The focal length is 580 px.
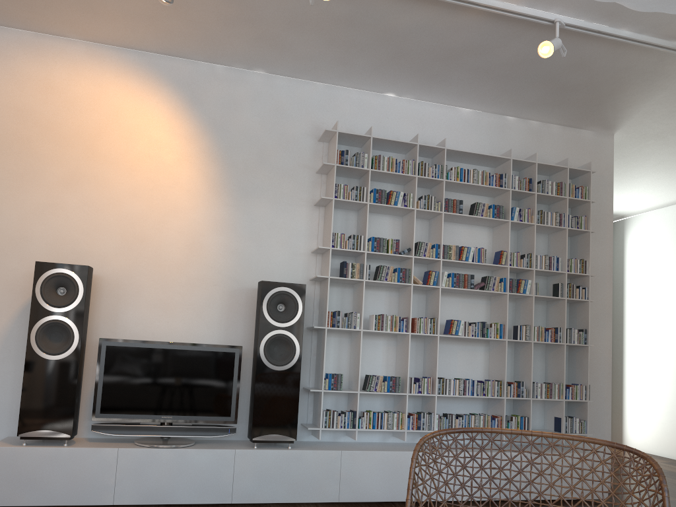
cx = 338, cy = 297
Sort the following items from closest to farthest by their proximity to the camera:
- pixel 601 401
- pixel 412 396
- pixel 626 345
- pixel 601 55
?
pixel 601 55 → pixel 412 396 → pixel 601 401 → pixel 626 345

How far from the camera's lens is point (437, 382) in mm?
3889

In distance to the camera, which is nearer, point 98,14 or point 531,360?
point 98,14

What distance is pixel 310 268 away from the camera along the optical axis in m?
3.96

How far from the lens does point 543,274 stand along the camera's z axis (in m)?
4.36

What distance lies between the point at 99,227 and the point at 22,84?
0.98 meters

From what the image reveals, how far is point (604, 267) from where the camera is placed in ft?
15.0

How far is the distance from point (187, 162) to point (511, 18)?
6.96 feet

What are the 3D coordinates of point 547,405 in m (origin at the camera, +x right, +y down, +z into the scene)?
(1.55, 0.80, 4.31)

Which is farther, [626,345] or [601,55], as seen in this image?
[626,345]

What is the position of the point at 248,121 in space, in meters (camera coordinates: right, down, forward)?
(-0.60, -1.18, 3.93)

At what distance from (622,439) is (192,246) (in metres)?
5.69

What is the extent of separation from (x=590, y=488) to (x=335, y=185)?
8.61 feet

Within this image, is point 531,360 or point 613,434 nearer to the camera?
point 531,360

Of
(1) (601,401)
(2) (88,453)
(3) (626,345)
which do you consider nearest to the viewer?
(2) (88,453)

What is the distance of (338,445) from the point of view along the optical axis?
147 inches

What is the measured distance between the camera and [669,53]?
136 inches

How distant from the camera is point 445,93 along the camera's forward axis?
13.6 ft

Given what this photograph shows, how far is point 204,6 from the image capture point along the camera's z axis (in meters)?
3.24

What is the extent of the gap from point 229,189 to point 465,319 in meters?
1.90

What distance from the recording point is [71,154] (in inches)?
142

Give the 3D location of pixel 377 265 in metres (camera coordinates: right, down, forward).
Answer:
(0.27, -0.22, 4.09)

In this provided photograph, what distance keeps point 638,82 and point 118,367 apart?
148 inches
